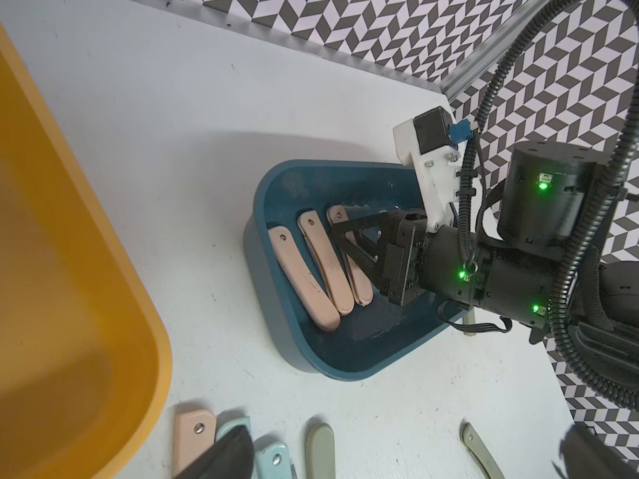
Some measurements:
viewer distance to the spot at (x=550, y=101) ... 497 mm
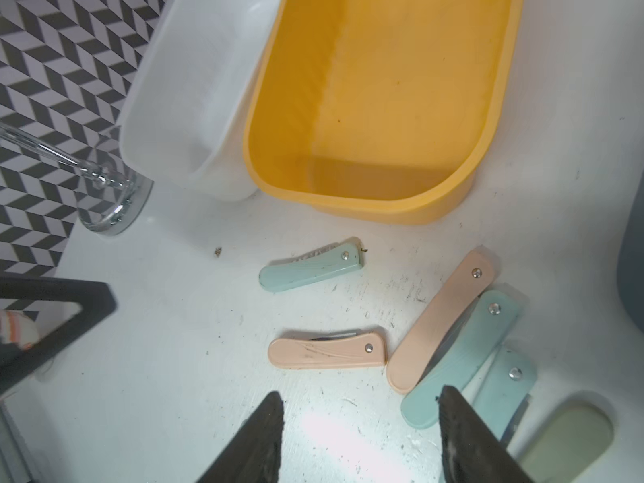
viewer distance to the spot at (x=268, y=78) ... 222 mm
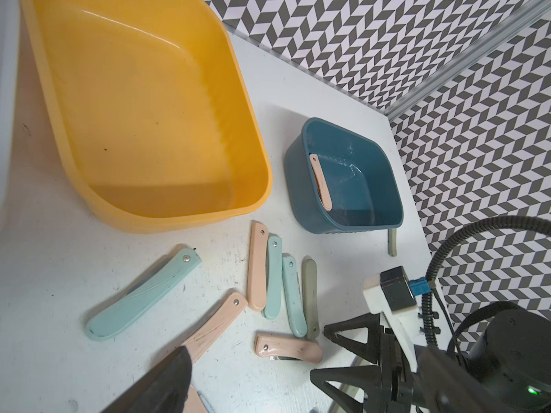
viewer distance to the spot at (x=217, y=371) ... 228 mm
